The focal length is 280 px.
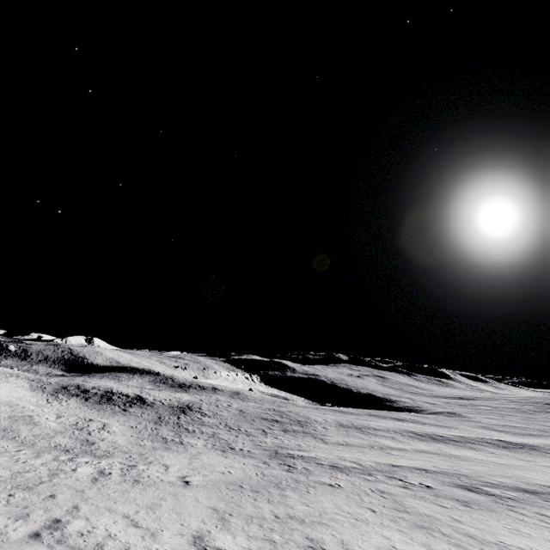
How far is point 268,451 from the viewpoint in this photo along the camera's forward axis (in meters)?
26.2

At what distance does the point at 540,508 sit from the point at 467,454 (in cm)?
2530

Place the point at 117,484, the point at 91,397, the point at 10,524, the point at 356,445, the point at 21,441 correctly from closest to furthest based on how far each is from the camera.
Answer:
the point at 10,524, the point at 117,484, the point at 21,441, the point at 356,445, the point at 91,397

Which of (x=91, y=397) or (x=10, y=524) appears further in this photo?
(x=91, y=397)

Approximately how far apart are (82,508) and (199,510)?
429cm

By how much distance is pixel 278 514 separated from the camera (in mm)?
11188

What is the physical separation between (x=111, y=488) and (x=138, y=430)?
71.5 ft

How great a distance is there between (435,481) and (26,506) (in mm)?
21821

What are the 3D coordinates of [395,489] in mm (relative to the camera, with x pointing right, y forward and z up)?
(6932, 15789, -12311)

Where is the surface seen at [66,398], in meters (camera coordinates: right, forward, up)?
(-33.15, 43.75, -19.62)

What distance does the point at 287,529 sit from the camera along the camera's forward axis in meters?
9.82

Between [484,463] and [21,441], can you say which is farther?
[484,463]

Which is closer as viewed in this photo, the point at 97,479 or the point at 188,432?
the point at 97,479

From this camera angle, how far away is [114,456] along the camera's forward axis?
21.0 m

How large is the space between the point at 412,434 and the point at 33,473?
163 feet

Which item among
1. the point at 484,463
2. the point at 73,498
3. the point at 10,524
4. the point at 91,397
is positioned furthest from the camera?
the point at 91,397

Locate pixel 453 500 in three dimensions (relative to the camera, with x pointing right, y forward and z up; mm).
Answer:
(9326, 14383, -11798)

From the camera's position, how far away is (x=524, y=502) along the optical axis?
1480 centimetres

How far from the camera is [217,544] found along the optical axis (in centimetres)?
838

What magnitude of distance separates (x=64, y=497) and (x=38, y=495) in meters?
1.03

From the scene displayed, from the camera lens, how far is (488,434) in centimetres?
6938

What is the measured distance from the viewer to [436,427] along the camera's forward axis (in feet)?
236

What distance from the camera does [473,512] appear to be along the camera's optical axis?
12805mm
